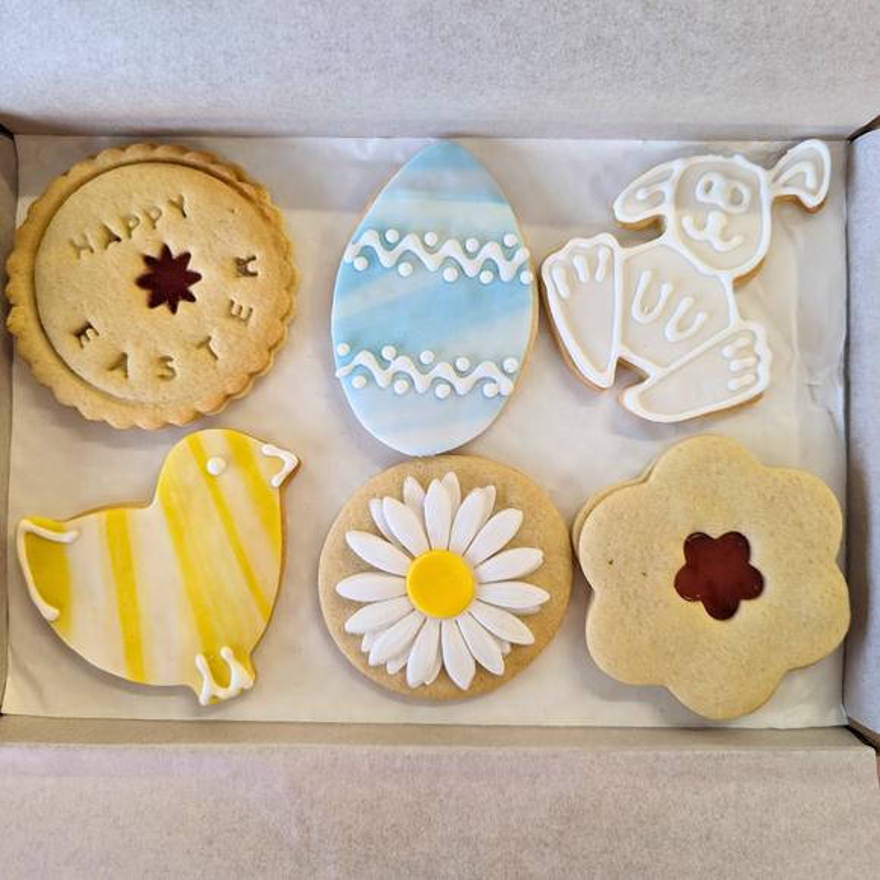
the white iced rabbit at pixel <678, 284> span across (inches): 2.6
the decorated easter egg cookie at pixel <433, 304> span across (inches): 2.3
the flower-shaped biscuit at pixel <713, 577> span across (inches): 3.1
the decorated easter egg cookie at pixel <433, 304> long side (inches): 3.6
the white iced rabbit at pixel <678, 284> maximum length (inches): 3.6
the decorated easter egg cookie at pixel <433, 304> depth from viewpoint (inches): 10.5
